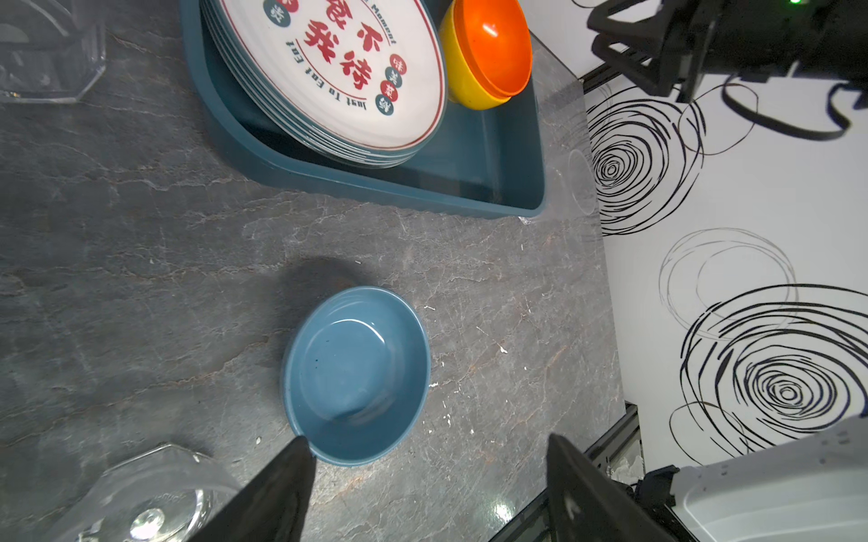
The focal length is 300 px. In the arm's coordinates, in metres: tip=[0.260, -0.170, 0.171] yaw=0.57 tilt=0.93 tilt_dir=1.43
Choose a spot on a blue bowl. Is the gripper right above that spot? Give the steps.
Blue bowl: pixel (357, 362)
Spot straight below the gripper: (292, 395)
Offset right in the picture: about 0.064 m
Offset up in the picture: about 0.013 m
Picture right, in the arm's axes = (cos(yaw), sin(yaw)) = (cos(0.57), sin(0.57)) = (0.842, 0.540)
Picture up, in the arm's axes = (-sin(yaw), cos(yaw)) = (-0.540, 0.842)
Move = offset right * picture right + offset up * picture up = 0.064 * (0.842, 0.540) + 0.013 * (-0.540, 0.842) = (0.047, 0.046) m
New position = tip + move = (0.260, -0.170) + (0.047, 0.046) = (0.307, -0.124) m
Length of the move = sqrt(0.047^2 + 0.046^2) = 0.066 m
Lined up (within 0.02 m)? 0.066 >= 0.02, so no
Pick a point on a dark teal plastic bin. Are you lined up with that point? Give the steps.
Dark teal plastic bin: pixel (474, 174)
Spot straight below the gripper: (292, 395)
Offset right in the picture: about 0.217 m
Offset up in the picture: about 0.226 m
Picture right, in the arm's axes = (cos(yaw), sin(yaw)) = (cos(0.57), sin(0.57)) = (0.842, 0.540)
Picture up, in the arm's axes = (-sin(yaw), cos(yaw)) = (-0.540, 0.842)
Move = offset right * picture right + offset up * picture up = 0.217 * (0.842, 0.540) + 0.226 * (-0.540, 0.842) = (0.061, 0.307) m
New position = tip + move = (0.260, -0.170) + (0.061, 0.307) = (0.321, 0.137) m
Length of the move = sqrt(0.061^2 + 0.307^2) = 0.313 m
Lined up (within 0.02 m)? 0.313 >= 0.02, so no
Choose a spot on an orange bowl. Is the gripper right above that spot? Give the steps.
Orange bowl: pixel (492, 32)
Spot straight below the gripper: (292, 395)
Offset right in the picture: about 0.189 m
Offset up in the picture: about 0.362 m
Picture right, in the arm's axes = (cos(yaw), sin(yaw)) = (cos(0.57), sin(0.57)) = (0.842, 0.540)
Picture up, in the arm's axes = (-sin(yaw), cos(yaw)) = (-0.540, 0.842)
Move = offset right * picture right + offset up * picture up = 0.189 * (0.842, 0.540) + 0.362 * (-0.540, 0.842) = (-0.036, 0.407) m
New position = tip + move = (0.260, -0.170) + (-0.036, 0.407) = (0.224, 0.237) m
Length of the move = sqrt((-0.036)^2 + 0.407^2) = 0.409 m
Lined up (within 0.02 m)? 0.409 >= 0.02, so no
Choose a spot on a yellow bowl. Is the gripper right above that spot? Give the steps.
Yellow bowl: pixel (468, 93)
Spot straight below the gripper: (292, 395)
Offset right in the picture: about 0.160 m
Offset up in the picture: about 0.279 m
Picture right, in the arm's axes = (cos(yaw), sin(yaw)) = (cos(0.57), sin(0.57)) = (0.842, 0.540)
Picture up, in the arm's axes = (-sin(yaw), cos(yaw)) = (-0.540, 0.842)
Move = offset right * picture right + offset up * picture up = 0.160 * (0.842, 0.540) + 0.279 * (-0.540, 0.842) = (-0.016, 0.321) m
New position = tip + move = (0.260, -0.170) + (-0.016, 0.321) = (0.244, 0.151) m
Length of the move = sqrt((-0.016)^2 + 0.321^2) = 0.321 m
Lined up (within 0.02 m)? 0.321 >= 0.02, so no
